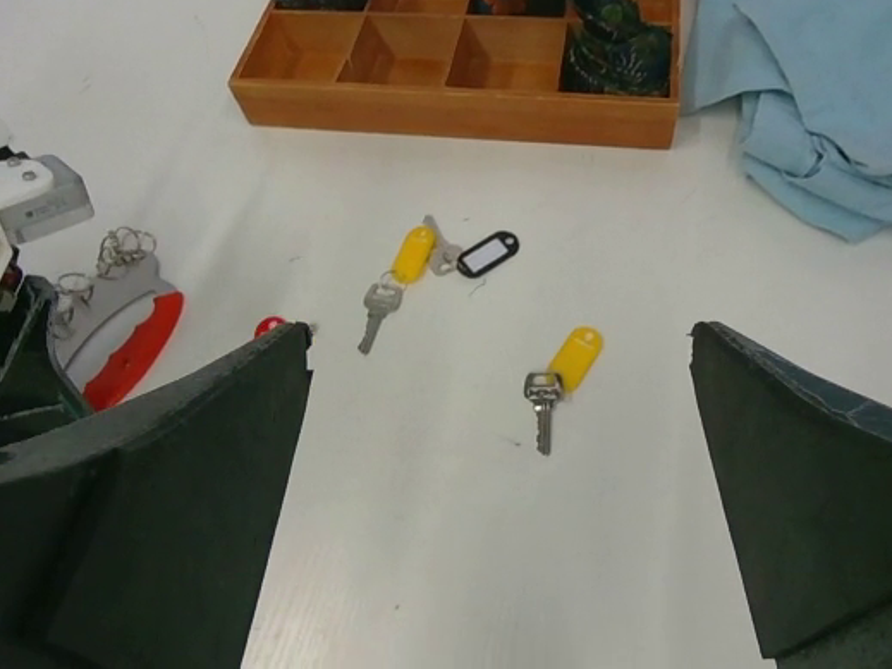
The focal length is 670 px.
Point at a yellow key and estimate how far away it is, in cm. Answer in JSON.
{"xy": [415, 251], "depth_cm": 47.3}
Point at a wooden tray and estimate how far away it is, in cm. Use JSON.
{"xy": [418, 66], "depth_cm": 57.6}
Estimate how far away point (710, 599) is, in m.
0.348
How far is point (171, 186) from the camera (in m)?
0.526
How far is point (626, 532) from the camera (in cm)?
36.9
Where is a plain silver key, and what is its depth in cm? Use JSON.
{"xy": [540, 386], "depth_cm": 41.4}
